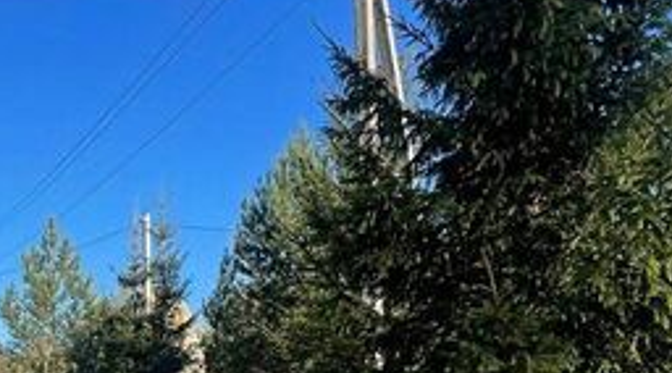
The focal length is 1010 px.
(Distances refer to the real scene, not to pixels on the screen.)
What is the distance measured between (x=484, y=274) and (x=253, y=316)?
33.4 feet

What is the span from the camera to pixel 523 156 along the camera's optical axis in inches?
253

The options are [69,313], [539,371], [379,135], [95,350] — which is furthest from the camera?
[69,313]

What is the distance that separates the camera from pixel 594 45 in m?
6.37

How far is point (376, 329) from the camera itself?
6.50 meters

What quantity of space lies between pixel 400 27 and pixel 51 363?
19416 mm

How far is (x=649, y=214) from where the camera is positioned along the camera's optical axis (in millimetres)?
5722

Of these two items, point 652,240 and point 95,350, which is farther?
point 95,350

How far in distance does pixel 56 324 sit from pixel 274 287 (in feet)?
53.8

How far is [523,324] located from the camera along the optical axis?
574 centimetres

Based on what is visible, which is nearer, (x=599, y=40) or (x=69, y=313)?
(x=599, y=40)

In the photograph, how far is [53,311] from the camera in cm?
2955

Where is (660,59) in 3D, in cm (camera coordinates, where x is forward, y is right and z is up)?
(633, 186, 73)

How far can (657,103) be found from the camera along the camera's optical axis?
610 centimetres

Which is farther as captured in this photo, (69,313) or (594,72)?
(69,313)

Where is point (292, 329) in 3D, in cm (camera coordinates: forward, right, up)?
(789, -34, -112)

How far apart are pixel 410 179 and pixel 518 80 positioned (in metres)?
0.88

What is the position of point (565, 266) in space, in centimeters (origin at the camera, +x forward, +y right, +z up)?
(592, 127, -46)

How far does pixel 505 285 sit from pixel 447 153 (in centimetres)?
97

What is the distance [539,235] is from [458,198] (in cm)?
58

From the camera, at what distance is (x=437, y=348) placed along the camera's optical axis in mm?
6113

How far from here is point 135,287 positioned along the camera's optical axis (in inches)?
732

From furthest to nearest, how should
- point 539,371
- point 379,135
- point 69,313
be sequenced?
point 69,313 > point 379,135 > point 539,371
